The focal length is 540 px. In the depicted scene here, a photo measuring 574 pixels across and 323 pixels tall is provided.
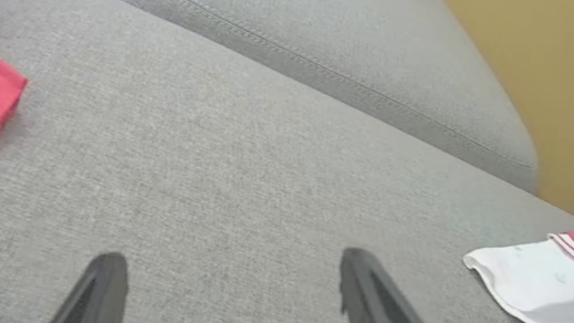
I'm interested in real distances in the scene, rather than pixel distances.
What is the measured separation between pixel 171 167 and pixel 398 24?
52.5 cm

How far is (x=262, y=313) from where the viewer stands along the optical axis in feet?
0.657

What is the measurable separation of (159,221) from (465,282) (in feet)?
0.545

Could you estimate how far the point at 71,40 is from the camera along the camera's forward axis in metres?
0.286

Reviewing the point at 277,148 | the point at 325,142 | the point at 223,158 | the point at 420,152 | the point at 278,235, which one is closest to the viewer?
the point at 278,235

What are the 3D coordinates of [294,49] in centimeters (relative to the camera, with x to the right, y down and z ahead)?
(0.6, -11.3, 56.9)

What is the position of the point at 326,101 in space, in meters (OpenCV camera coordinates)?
(0.028, -0.044, 0.413)

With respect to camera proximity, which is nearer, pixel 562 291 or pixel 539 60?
pixel 562 291

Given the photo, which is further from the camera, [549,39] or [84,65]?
[549,39]

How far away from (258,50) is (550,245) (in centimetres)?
34.2

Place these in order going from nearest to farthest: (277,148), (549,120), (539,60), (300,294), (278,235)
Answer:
1. (300,294)
2. (278,235)
3. (277,148)
4. (549,120)
5. (539,60)

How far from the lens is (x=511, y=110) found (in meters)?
0.743

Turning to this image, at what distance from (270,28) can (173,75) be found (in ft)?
0.897

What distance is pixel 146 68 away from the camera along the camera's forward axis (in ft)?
0.985

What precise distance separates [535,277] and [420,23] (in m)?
0.531

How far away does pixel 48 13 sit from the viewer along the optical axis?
0.297 m

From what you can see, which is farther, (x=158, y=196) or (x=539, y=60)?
(x=539, y=60)

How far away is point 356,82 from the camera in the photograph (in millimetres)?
590

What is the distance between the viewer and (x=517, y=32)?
949 millimetres

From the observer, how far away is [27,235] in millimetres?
174

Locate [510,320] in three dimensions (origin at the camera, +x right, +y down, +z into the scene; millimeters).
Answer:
(113, 81, 279)

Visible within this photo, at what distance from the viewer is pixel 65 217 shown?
188 mm

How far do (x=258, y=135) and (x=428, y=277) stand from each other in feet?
0.379
